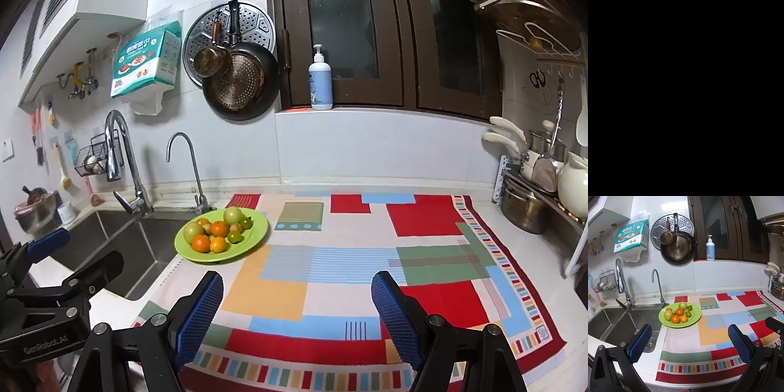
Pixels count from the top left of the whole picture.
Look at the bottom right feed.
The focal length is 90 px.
The spot at <649, 368> or the sink seen at <615, 322>, which one's closer? The spot at <649, 368>
distance from camera to the green plate seen at <696, 315>? 440 mm
What depth does the camera see the spot at <739, 301> at? 538 mm
Using depth, how far is the sink seen at <615, 322> from the green plate seen at <696, 315>? 529 mm
What is the distance between the spot at <727, 364> and the spot at <649, 368>, measured point to point? 245 mm
Determine whether the spot at <634, 292> is positioned at a distance of less than 900 mm from the camera. (Y/N) Y
What's the camera's distance to the spot at <670, 229>? 489 mm
What is the depth value of the spot at <646, 327>? 93 mm
